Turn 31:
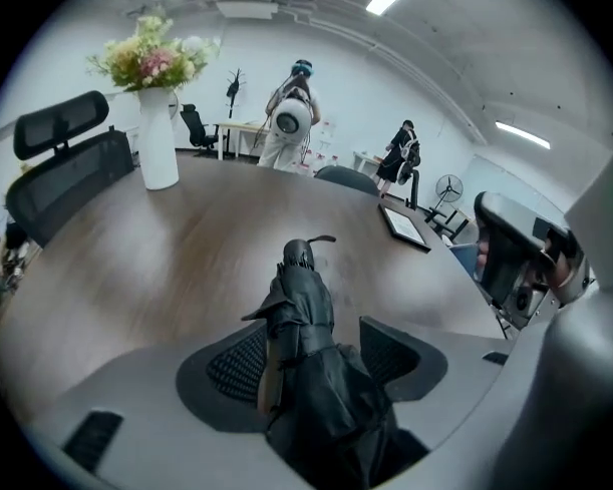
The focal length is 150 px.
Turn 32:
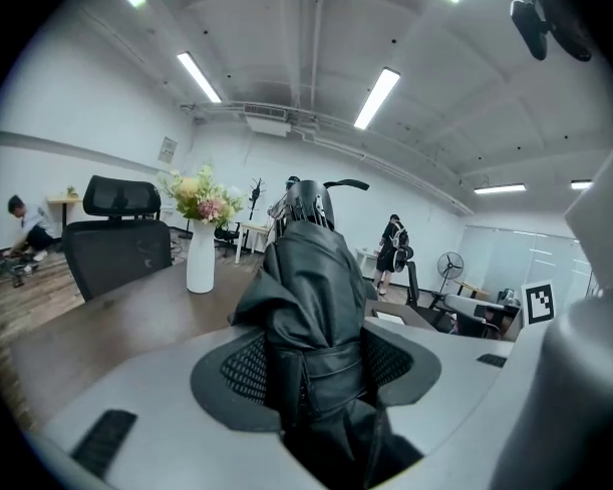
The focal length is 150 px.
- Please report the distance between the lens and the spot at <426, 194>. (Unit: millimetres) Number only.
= 3297
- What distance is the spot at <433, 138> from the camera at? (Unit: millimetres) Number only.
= 2286
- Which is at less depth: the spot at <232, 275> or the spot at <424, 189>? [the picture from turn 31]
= spot at <232, 275>
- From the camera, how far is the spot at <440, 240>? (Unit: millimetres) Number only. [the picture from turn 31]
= 497
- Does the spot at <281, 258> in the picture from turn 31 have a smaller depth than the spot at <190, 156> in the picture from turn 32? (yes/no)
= yes
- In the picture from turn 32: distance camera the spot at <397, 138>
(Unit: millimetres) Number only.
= 2805
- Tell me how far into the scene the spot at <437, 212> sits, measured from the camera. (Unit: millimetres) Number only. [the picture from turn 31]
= 1426
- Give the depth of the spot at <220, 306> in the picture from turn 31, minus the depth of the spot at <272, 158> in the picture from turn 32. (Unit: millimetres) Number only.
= -2957
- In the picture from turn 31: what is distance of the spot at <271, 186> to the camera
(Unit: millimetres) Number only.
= 414
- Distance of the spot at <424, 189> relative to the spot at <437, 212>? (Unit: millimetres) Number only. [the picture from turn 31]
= 2728
